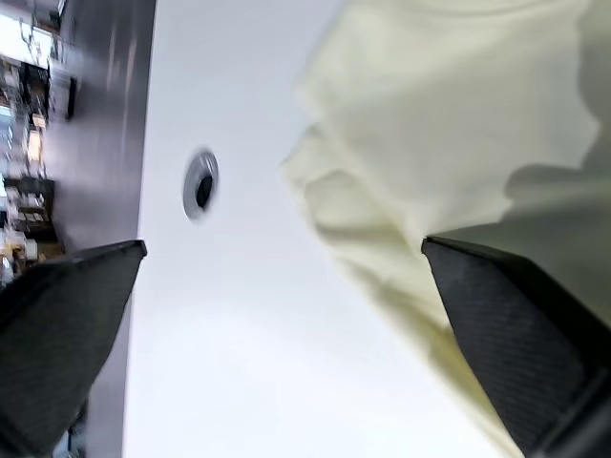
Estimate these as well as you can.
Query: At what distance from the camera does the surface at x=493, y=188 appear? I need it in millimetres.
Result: 98 millimetres
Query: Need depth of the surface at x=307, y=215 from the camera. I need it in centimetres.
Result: 16.6 centimetres
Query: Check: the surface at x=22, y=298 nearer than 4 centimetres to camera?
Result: no
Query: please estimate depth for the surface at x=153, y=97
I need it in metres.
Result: 0.396 metres
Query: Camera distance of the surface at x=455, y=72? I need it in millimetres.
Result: 111 millimetres
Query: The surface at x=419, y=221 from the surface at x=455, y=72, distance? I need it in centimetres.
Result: 5.9 centimetres
